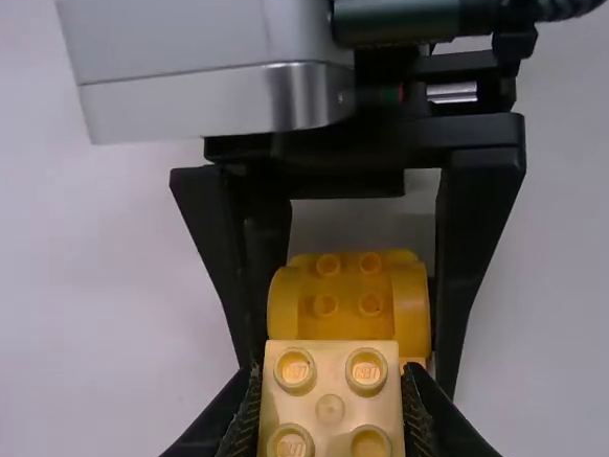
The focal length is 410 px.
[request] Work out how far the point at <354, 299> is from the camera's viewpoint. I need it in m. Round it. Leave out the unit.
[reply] 0.14
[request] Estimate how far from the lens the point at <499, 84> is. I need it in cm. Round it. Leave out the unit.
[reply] 11
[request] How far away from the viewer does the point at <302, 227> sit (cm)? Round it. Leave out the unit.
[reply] 20
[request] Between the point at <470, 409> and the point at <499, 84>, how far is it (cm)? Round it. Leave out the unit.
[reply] 11
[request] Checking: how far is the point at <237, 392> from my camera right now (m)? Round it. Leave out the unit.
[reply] 0.08
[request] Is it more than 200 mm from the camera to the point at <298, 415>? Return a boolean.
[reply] False
